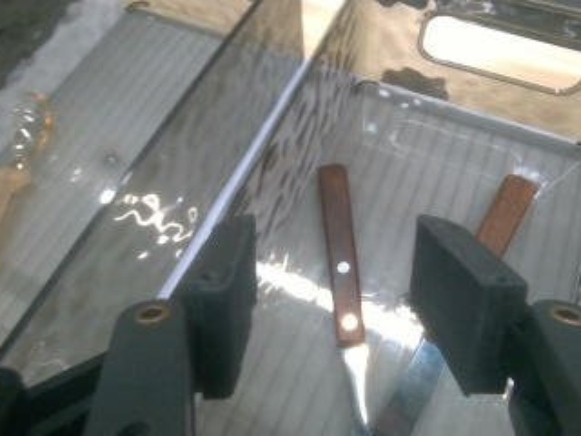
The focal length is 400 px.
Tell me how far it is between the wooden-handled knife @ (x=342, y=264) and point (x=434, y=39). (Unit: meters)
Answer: roughly 0.132 metres
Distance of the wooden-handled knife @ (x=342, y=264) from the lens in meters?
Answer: That's 0.195 metres.
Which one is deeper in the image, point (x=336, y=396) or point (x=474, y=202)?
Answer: Point (x=474, y=202) is farther.
